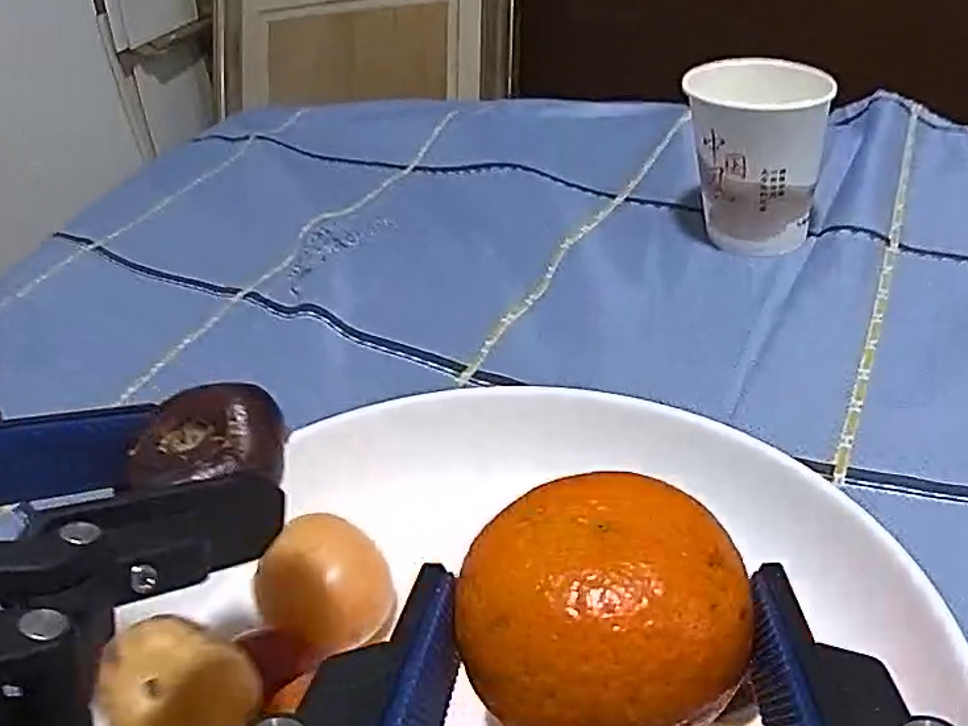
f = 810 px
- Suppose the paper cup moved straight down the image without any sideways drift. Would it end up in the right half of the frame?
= yes
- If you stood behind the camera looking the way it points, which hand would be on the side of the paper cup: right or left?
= right
